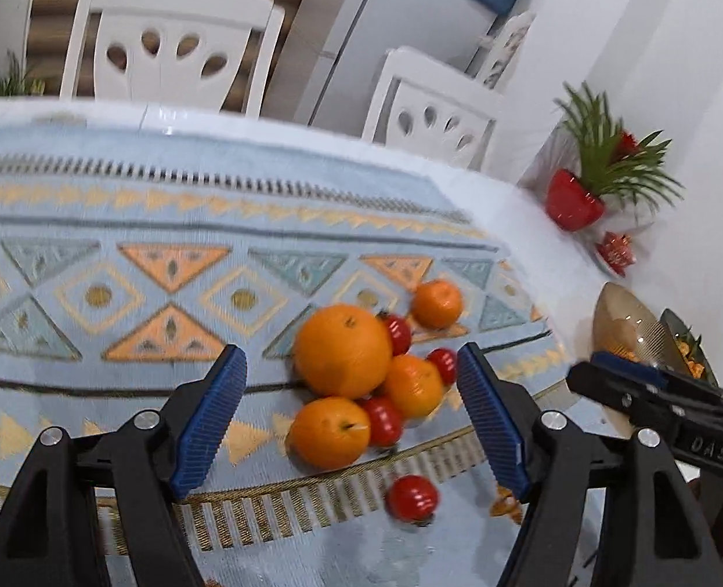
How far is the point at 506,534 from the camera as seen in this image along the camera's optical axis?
197 millimetres

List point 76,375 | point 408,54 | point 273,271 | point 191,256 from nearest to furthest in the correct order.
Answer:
point 76,375
point 191,256
point 273,271
point 408,54

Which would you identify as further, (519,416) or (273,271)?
(273,271)

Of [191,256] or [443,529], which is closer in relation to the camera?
[443,529]

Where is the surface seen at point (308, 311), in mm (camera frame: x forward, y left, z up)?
(259, 38, -13)

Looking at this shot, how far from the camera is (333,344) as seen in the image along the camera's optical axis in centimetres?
19.4

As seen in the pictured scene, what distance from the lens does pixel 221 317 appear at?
222 mm

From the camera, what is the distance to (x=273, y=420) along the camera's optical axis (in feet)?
0.643

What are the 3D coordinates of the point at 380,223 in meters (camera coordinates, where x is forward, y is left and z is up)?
(0.367, -0.020, 0.072)

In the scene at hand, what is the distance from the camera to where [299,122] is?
109.2cm

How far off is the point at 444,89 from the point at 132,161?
2.043 ft

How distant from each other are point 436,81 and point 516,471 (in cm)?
73.9

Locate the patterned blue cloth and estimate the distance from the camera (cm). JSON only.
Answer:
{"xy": [60, 259], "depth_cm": 18.0}

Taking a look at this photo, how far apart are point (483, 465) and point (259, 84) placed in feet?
2.108

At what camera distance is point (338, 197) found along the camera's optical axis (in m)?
0.376

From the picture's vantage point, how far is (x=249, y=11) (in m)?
0.442

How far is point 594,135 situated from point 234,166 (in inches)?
29.21

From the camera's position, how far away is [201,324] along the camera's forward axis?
0.694ft
